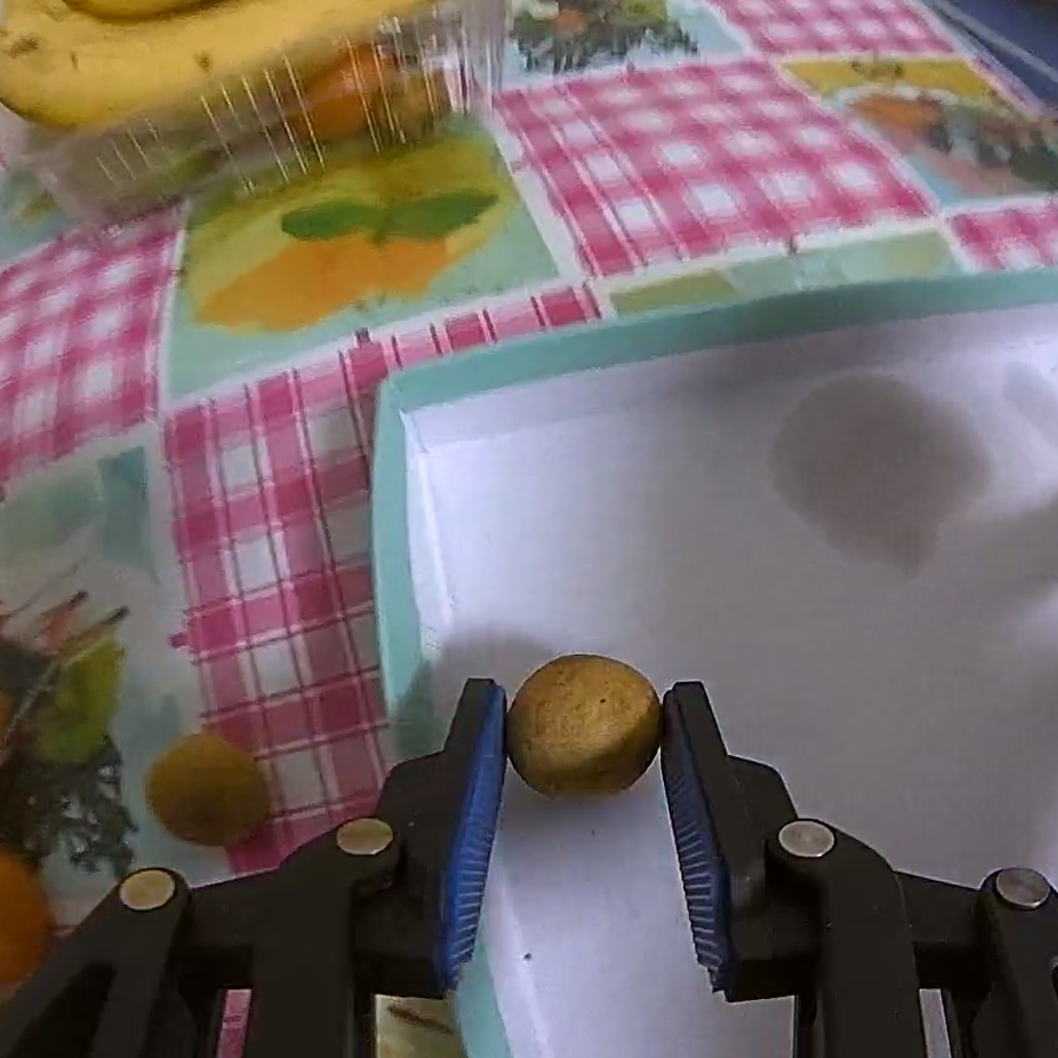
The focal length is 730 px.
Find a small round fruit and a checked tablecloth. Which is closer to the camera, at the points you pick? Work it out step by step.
Small round fruit: at (584, 724), depth ~ 11.0 cm
Checked tablecloth: at (682, 152), depth ~ 21.6 cm
Depths: 11.0 < 21.6
Closer to the camera: small round fruit
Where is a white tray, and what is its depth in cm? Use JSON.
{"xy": [800, 341], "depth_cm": 16.4}
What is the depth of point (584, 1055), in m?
0.113
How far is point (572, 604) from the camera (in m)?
0.153
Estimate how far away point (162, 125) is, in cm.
17.5
